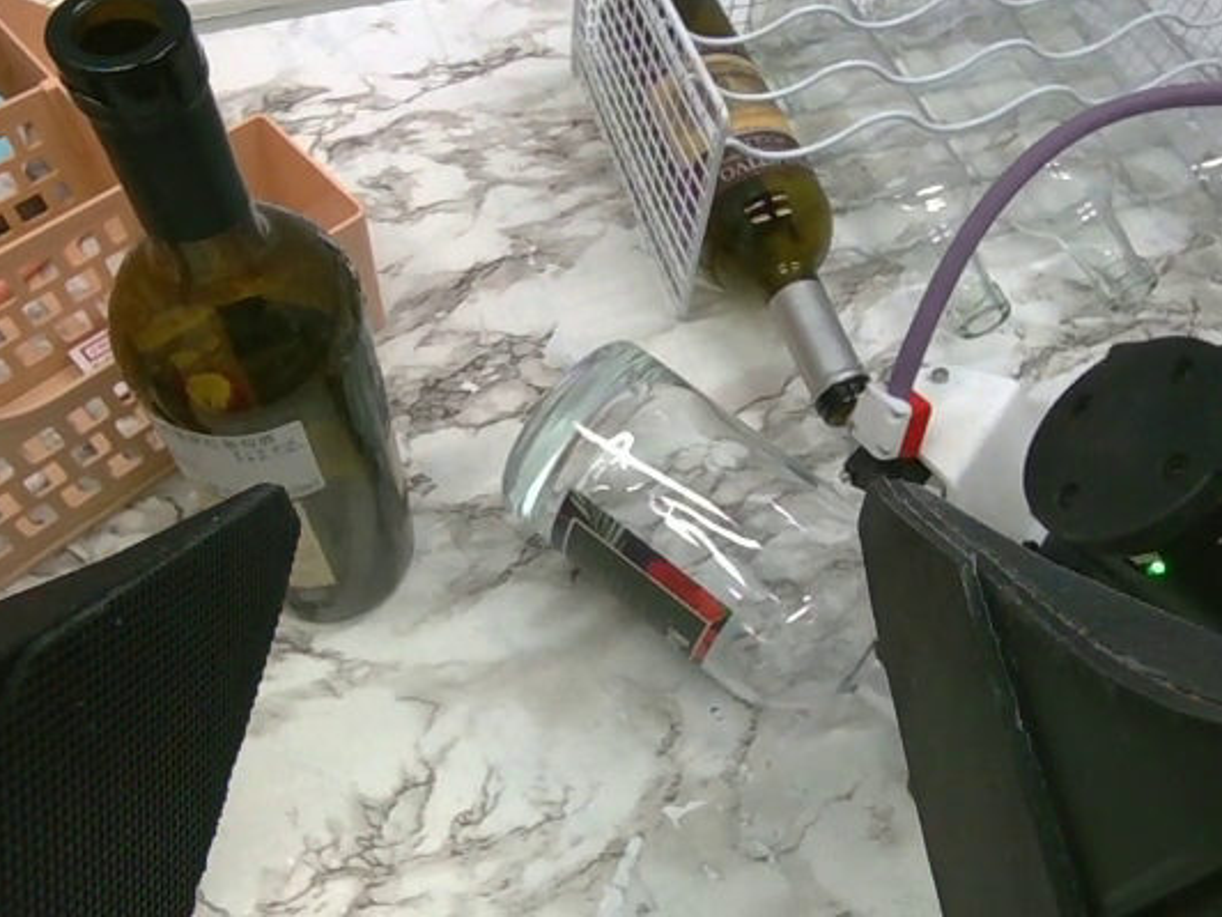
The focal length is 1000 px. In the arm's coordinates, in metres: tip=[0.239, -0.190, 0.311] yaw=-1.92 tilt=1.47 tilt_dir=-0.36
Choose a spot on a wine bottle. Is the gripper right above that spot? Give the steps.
Wine bottle: at (240, 336)
Going straight down, the gripper lands at: (534, 842)
Offset right in the picture ≈ -0.087 m
Offset up in the picture ≈ 0.094 m
Picture right, in the arm's axes = (cos(yaw), sin(yaw)) = (cos(-1.92), sin(-1.92)) = (-0.342, -0.940)
Picture up, in the arm's axes = (-sin(yaw), cos(yaw)) = (0.940, -0.342)
Move = offset right × picture right + offset up × picture up = -0.087 × (-0.342, -0.940) + 0.094 × (0.940, -0.342) = (0.118, 0.050) m
New position = tip + move = (0.239, -0.190) + (0.118, 0.050) = (0.357, -0.140) m
Length of the move = √(0.118² + 0.050²) = 0.128 m
Lined up (within 0.02 m)? 0.128 ≥ 0.02, so no
